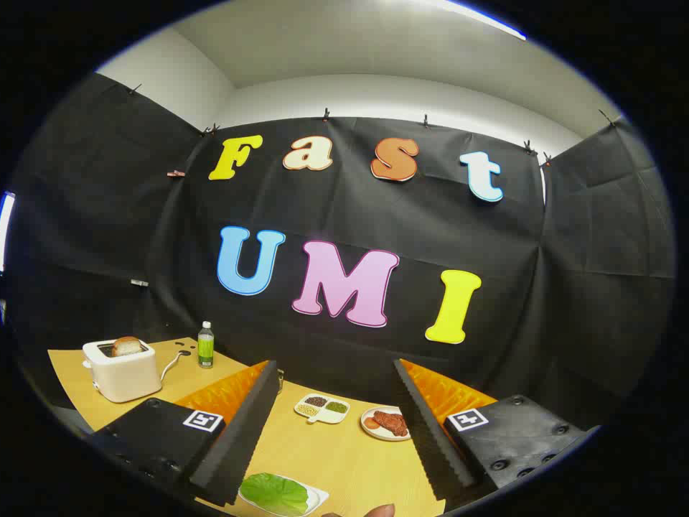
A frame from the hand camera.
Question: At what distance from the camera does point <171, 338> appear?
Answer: 92.8 cm

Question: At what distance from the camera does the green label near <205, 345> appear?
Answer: 67.4 cm

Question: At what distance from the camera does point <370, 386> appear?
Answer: 73.4 cm

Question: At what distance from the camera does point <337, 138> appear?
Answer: 92.4 cm

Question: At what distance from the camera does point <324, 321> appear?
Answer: 80.4 cm

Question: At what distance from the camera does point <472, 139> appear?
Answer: 80.4 cm

